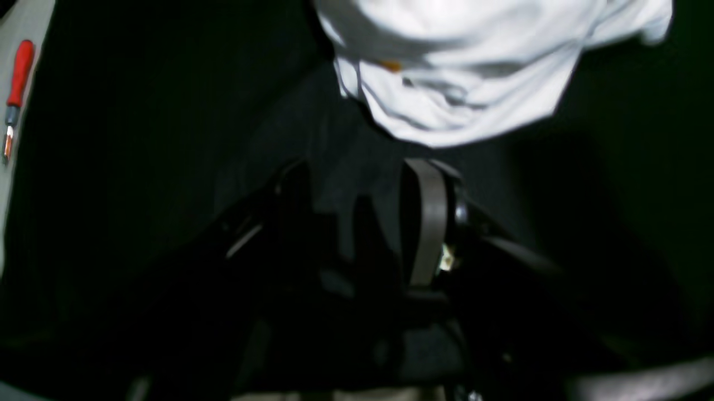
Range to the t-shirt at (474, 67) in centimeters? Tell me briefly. Approximately 19.8 cm.
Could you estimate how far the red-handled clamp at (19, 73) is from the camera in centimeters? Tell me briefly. It's about 30.0 cm away.
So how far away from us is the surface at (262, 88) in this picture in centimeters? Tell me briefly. Close to 27.8 cm.
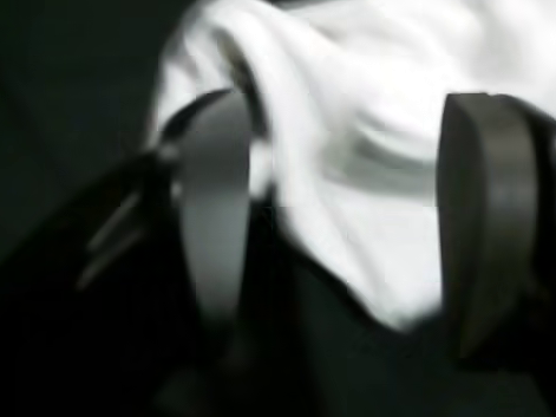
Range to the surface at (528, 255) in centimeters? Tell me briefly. Approximately 8.0 cm.
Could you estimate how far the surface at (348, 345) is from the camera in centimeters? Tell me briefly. It's about 22.3 cm away.
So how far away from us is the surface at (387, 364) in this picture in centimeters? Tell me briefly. Close to 21.9 cm.
